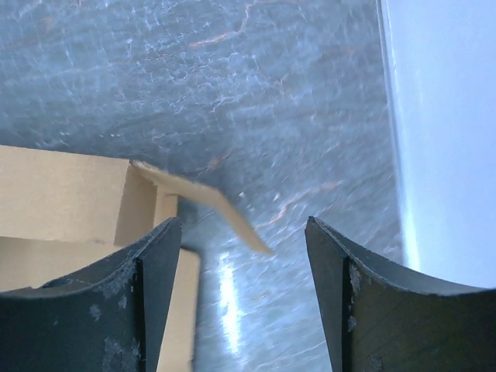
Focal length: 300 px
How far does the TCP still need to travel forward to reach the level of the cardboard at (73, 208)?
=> About 3.8 cm
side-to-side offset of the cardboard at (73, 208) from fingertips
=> Left 11.5 cm
